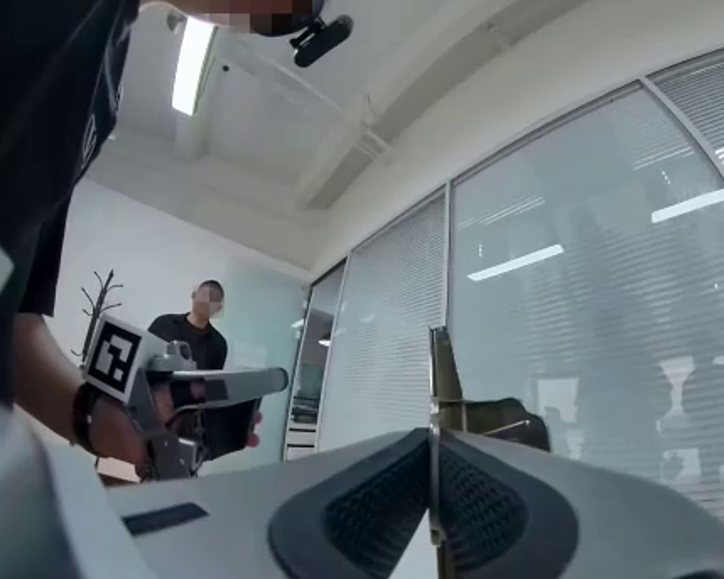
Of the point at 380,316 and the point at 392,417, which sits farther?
the point at 380,316

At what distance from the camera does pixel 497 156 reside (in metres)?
1.094

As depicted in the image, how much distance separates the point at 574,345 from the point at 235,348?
8.405ft

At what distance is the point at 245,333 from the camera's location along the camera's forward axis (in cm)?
243.1

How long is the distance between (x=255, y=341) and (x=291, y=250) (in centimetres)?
111.8

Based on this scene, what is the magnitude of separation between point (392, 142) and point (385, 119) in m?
0.258

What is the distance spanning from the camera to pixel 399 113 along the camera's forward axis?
2.139 m

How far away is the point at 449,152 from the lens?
4.824ft

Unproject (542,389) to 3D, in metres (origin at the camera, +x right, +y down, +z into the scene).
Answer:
(0.509, 0.289, 0.576)

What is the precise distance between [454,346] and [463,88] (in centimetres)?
205.2

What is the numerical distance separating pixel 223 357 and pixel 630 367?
202.8cm

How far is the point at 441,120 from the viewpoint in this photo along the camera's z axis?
175.0cm

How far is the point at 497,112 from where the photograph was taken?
1208 mm

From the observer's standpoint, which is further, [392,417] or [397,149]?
[397,149]

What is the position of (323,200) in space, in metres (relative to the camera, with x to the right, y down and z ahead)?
(-0.531, -1.165, 3.348)

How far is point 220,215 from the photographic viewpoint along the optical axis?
273.8 cm

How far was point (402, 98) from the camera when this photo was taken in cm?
199.6

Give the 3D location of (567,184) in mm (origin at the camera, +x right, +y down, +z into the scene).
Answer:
(730, -411, 709)

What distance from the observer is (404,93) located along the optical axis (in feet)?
6.235

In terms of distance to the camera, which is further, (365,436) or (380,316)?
(380,316)

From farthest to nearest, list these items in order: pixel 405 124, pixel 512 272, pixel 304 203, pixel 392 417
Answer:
1. pixel 304 203
2. pixel 405 124
3. pixel 392 417
4. pixel 512 272

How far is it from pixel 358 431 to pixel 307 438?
1395 mm

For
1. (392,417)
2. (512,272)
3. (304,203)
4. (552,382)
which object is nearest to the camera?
(552,382)
